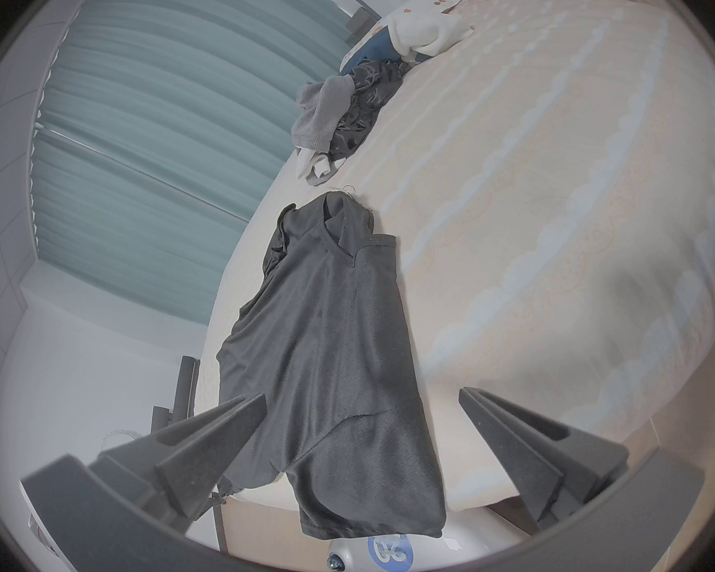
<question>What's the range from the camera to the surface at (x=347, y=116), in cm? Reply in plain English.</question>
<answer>The surface at (x=347, y=116) appears at a camera distance of 33.2 cm.</answer>
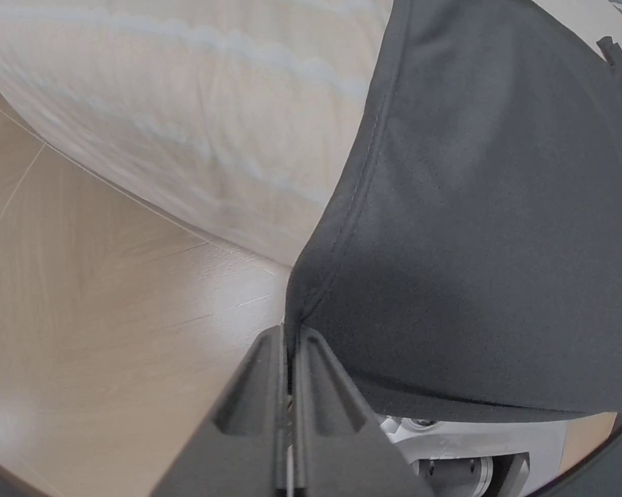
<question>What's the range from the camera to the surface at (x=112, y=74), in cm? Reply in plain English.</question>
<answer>The surface at (x=112, y=74) appears at a camera distance of 12.9 cm.</answer>
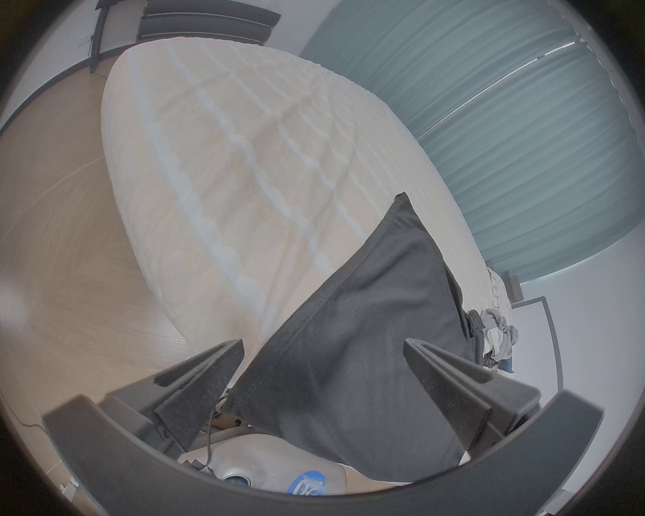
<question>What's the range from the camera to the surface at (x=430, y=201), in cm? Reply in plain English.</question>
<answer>The surface at (x=430, y=201) appears at a camera distance of 51.3 cm.</answer>
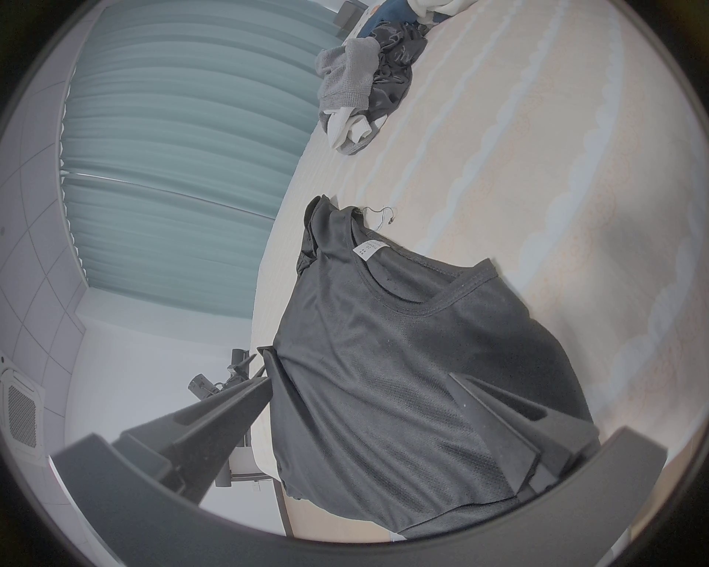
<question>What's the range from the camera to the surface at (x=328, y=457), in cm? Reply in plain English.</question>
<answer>The surface at (x=328, y=457) appears at a camera distance of 19.0 cm.</answer>
